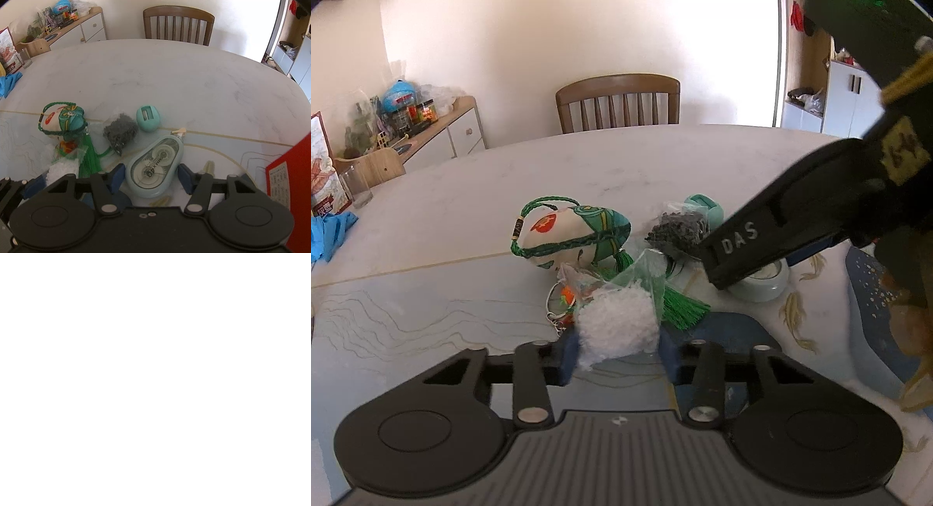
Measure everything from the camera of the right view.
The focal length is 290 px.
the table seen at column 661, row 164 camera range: 343 millimetres.
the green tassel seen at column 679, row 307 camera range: 179 millimetres.
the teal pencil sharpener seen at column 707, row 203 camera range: 235 millimetres.
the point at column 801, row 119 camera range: 2104 millimetres.
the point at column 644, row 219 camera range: 258 millimetres.
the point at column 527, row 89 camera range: 905 millimetres.
